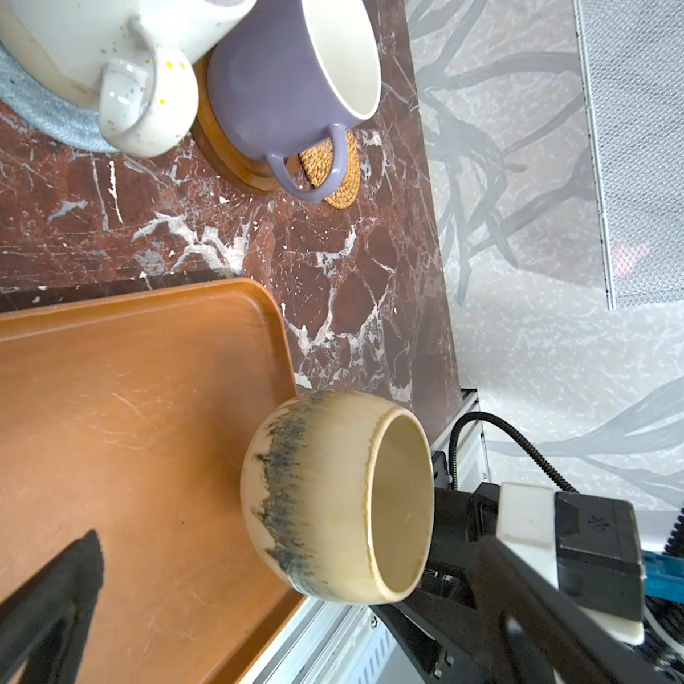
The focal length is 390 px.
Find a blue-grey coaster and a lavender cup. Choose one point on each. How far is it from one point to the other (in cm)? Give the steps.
Blue-grey coaster: at (57, 117), depth ≈ 18.7 cm
Lavender cup: at (293, 69), depth ≈ 21.4 cm
Offset across the image ≈ 12.2 cm
Depth offset = 21.4 − 18.7 = 2.7 cm
Straight-line distance = √(offset across the image² + depth offset²) = √(12.2² + 2.7²) = 12.5 cm
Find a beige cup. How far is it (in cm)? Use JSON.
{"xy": [338, 497], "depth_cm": 16.7}
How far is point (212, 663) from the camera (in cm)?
23.0
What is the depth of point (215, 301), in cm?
25.5
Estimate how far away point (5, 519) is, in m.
0.16
